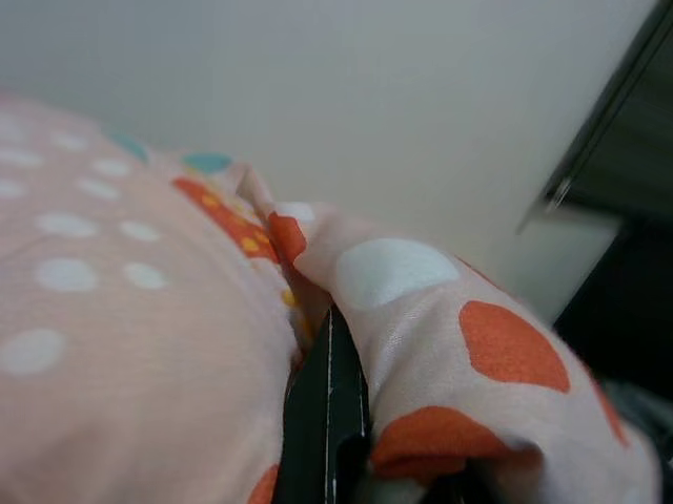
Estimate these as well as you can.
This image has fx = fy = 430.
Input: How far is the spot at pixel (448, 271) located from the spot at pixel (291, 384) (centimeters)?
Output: ~3.8 cm
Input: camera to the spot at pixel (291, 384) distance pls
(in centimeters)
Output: ~8.1 cm
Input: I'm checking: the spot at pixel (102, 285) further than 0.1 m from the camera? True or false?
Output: false
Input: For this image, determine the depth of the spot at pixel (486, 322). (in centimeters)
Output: ~7.1 cm
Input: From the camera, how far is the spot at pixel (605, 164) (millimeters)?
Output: ~1015 mm
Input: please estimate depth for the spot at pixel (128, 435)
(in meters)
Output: ~0.058 m
